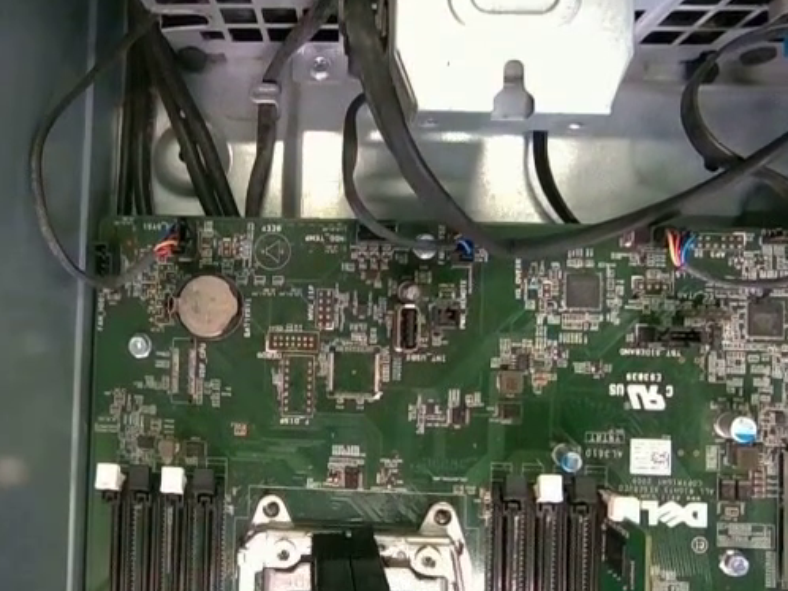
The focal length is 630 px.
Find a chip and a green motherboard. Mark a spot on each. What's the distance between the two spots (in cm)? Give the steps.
Chip: at (583, 287), depth ≈ 20.4 cm
Green motherboard: at (339, 373), depth ≈ 20.8 cm
Offset across the image ≈ 8.4 cm
Depth offset = 20.8 − 20.4 = 0.4 cm
Straight-line distance = √(offset across the image² + depth offset²) = √(8.4² + 0.4²) = 8.4 cm
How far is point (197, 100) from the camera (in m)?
0.23
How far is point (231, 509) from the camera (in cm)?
20.8
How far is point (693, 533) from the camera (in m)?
0.20
